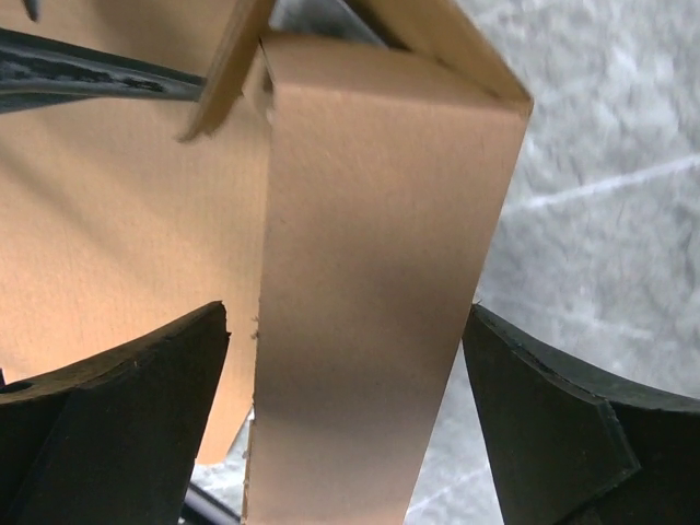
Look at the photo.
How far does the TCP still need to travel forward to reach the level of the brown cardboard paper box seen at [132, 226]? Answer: around 2.1 in
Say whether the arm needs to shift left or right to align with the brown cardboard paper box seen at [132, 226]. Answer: left
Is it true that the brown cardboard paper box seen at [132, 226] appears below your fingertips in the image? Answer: no
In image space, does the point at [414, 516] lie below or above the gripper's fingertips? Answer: below
